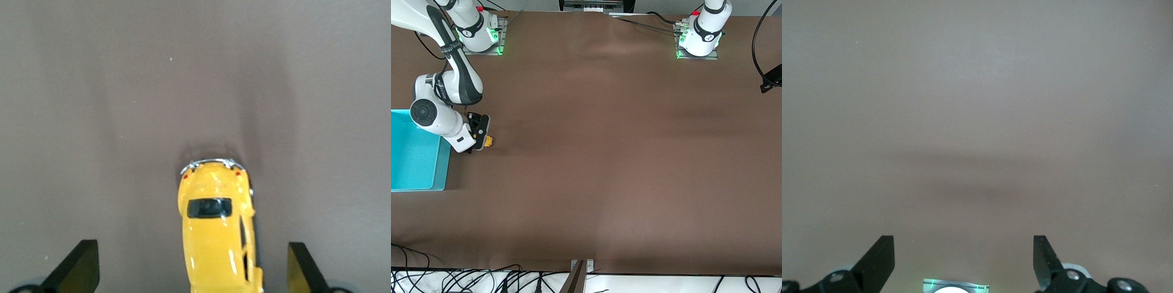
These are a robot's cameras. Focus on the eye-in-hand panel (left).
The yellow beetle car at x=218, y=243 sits 181 millimeters from the camera.
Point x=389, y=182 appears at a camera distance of 188 millimeters.
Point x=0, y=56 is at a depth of 228 millimeters.
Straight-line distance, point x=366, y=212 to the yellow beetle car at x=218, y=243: 95 millimeters.
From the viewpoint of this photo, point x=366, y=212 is 195 millimeters away.
